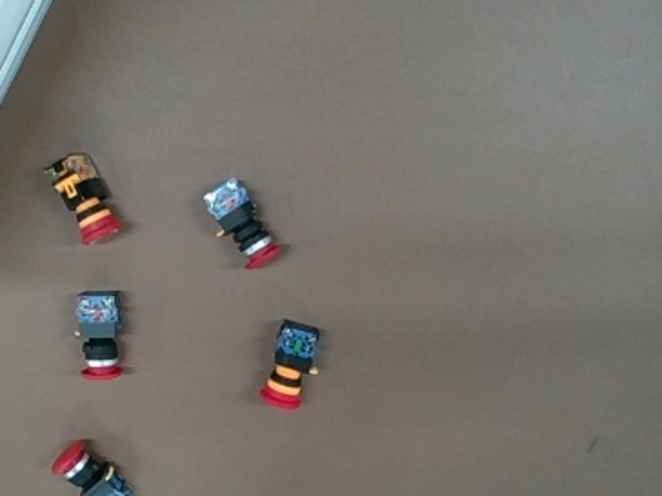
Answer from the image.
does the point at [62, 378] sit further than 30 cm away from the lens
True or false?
true
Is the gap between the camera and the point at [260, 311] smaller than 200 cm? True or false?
true
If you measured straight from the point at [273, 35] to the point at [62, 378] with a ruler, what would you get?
approximately 36.7 cm
